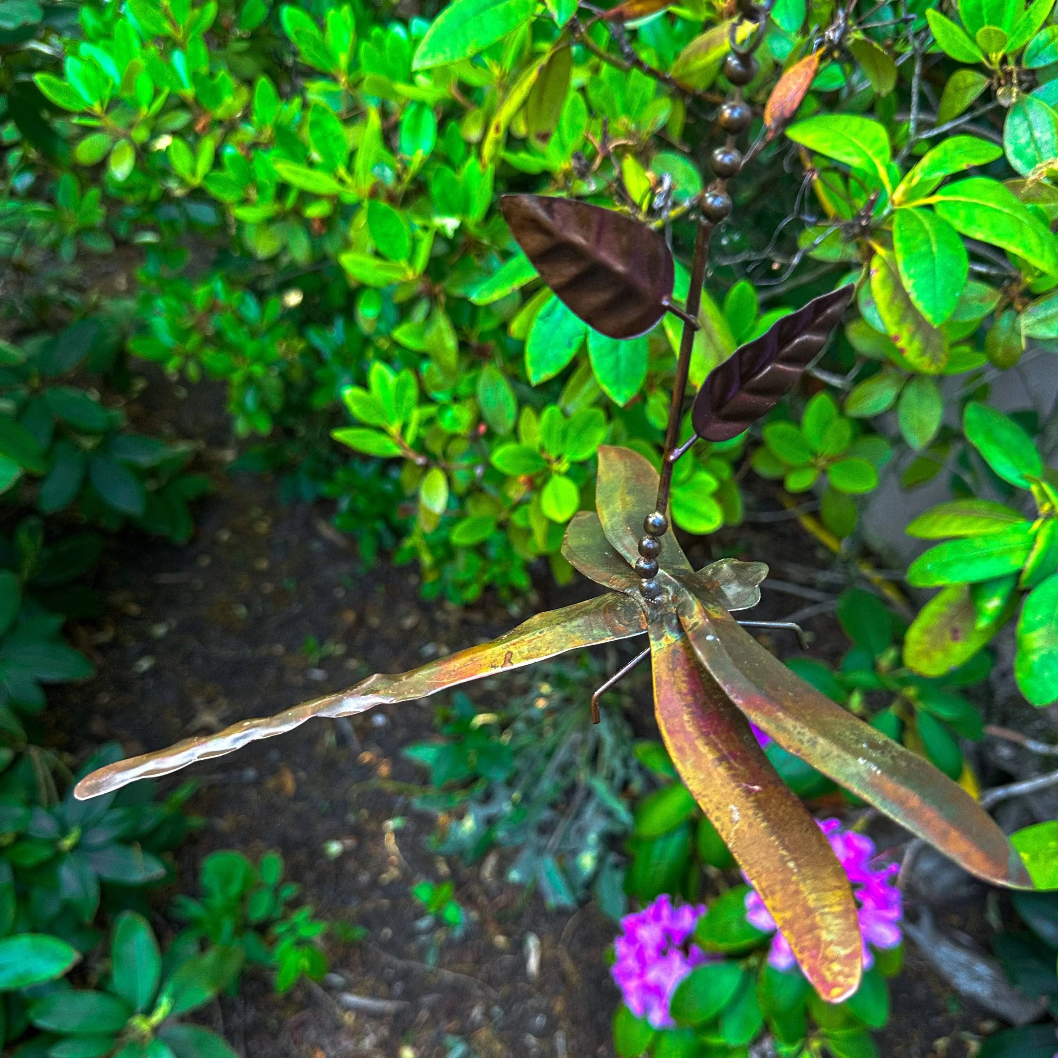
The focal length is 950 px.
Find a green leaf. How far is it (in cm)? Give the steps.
Location: (971, 559)
Opposite edges: (908, 576), (1031, 543)
Apparent size = sqrt((1031 - 908)^2 + (576 - 543)^2) = 127 px
Actual size ≈ 7.8 cm
Distance from the camera = focal length * actual size / apparent size = 950 * 7.8 / 127 = 58.3 cm
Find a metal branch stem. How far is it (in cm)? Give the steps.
Location: (683, 357)
Opposite edges: (660, 511), (705, 219)
Apparent size = sqrt((705 - 660)^2 + (511 - 219)^2) = 295 px
Actual size ≈ 10.0 cm
Distance from the camera = focal length * actual size / apparent size = 950 * 10.0 / 295 = 32.2 cm
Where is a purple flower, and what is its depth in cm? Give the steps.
Location: (864, 891)
Opposite edges: (763, 931), (898, 872)
Apparent size = sqrt((898 - 763)^2 + (931 - 872)^2) = 147 px
Actual size ≈ 11.2 cm
Distance from the camera = focal length * actual size / apparent size = 950 * 11.2 / 147 = 72.4 cm
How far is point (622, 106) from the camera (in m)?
0.594
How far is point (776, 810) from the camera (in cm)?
29.2
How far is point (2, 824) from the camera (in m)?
0.832
